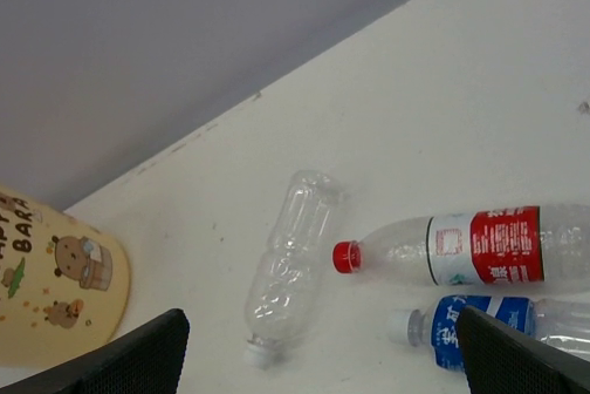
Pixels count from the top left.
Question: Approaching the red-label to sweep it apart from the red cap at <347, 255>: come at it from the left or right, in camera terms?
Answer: left

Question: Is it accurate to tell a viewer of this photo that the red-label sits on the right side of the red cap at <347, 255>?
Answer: yes

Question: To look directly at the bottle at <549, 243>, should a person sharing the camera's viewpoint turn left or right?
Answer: right

